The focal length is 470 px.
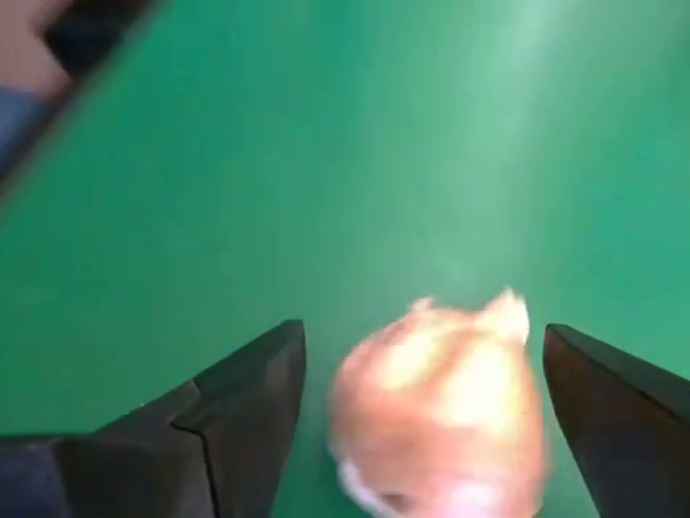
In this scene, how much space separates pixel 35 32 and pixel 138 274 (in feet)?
0.419

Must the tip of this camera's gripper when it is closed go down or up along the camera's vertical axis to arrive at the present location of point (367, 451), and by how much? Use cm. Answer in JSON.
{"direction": "down", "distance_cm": 2.2}

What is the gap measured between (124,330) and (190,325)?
1.7cm

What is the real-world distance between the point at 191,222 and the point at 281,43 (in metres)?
0.085

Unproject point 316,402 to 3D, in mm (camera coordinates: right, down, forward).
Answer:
(-7, 36, 118)

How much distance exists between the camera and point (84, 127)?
160 millimetres

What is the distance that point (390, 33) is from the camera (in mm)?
188

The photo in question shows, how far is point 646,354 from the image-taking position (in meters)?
0.125

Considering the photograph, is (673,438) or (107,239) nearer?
(673,438)

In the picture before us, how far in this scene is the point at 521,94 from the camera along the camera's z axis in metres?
0.173

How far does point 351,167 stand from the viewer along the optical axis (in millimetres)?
154

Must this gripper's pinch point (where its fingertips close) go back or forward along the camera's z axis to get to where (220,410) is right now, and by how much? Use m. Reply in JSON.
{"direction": "back", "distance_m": 0.042}

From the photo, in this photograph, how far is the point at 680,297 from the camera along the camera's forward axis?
5.25 inches

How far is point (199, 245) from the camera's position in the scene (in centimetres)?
13.9

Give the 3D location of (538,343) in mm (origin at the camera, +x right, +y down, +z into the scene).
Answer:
(54, 23, 126)

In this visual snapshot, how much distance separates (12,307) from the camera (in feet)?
0.425

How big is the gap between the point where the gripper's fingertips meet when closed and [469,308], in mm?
28

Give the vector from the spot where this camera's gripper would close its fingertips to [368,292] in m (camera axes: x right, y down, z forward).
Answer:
(-0.013, -0.009, 0.025)

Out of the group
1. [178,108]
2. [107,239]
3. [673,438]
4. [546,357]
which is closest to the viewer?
[673,438]

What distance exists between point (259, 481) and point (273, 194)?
0.089 metres

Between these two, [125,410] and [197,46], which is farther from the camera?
[197,46]

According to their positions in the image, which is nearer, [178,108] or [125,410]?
[125,410]

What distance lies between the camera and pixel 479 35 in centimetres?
18.9

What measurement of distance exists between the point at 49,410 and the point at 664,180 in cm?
19.8

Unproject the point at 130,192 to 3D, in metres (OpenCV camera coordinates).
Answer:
(-0.065, -0.020, 0.148)

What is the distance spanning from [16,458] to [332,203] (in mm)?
117

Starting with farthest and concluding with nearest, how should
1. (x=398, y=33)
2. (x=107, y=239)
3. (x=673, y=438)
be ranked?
1. (x=398, y=33)
2. (x=107, y=239)
3. (x=673, y=438)
